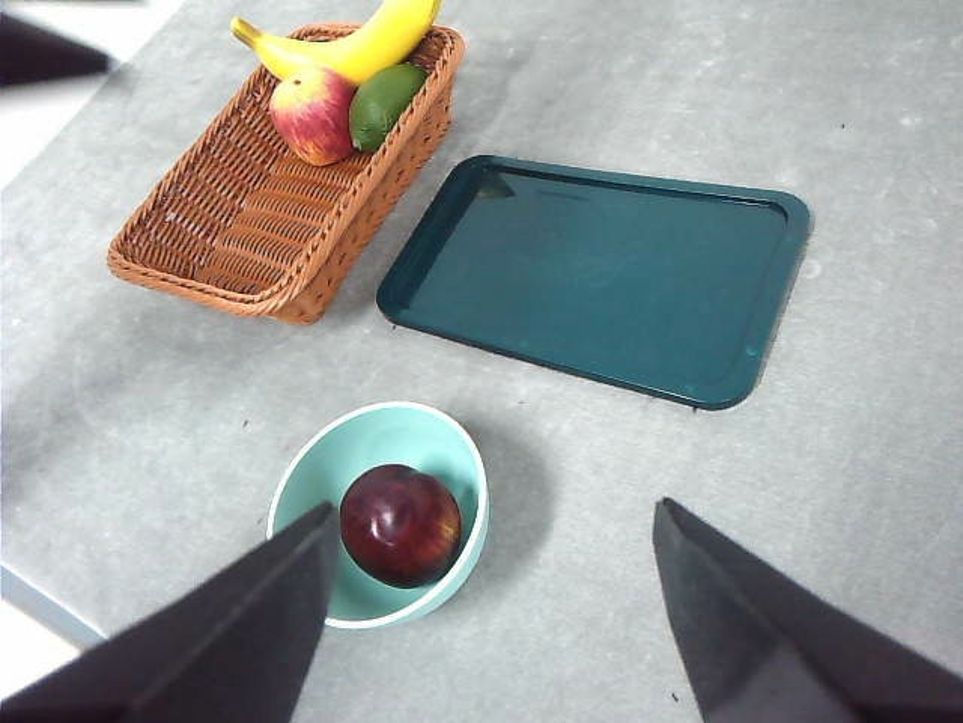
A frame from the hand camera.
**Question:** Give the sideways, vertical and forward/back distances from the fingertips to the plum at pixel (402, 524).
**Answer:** I'd say 4.6 centimeters left, 12.7 centimeters down and 18.1 centimeters forward.

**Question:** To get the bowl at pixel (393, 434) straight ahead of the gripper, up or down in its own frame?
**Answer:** In the gripper's own frame, the vertical direction toward the bowl at pixel (393, 434) is down.

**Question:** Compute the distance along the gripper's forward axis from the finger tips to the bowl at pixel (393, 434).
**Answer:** Around 25.1 centimeters to go.

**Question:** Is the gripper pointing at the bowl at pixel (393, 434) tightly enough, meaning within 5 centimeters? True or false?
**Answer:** False

